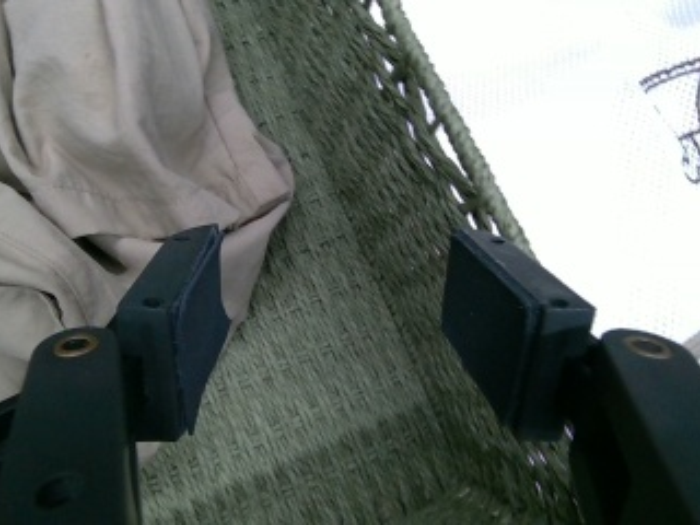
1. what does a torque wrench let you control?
it lets you control how tightly a bolt or nut gets turned.
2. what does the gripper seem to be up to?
it looks like it's handling laundry, maybe about to pick up the crumpled cloth.
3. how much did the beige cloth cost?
can't tell from a photo
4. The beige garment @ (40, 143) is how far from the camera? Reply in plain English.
Depth: 0.168 metres.
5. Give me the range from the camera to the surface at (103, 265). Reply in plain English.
Depth: 0.180 metres.
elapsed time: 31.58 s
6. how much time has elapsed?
31.58 seconds have elapsed.
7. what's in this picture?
a dark two-fingered gripper is open over a green woven surface, with a crumpled beige cloth on the left and something white with dark markings at the upper right.
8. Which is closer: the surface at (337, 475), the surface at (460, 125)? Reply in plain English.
The surface at (460, 125) is the nearer one.
